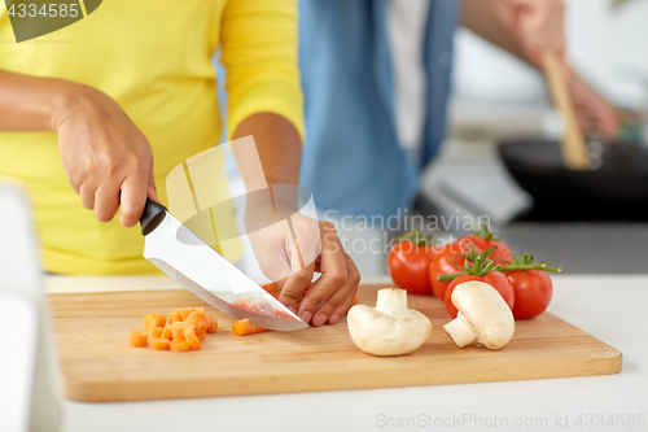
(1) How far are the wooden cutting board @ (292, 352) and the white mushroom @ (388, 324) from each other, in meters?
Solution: 0.071m.
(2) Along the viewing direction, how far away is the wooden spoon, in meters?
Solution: 1.295m.
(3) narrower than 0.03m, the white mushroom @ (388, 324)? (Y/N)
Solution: N.
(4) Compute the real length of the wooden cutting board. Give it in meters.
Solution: 0.385m.
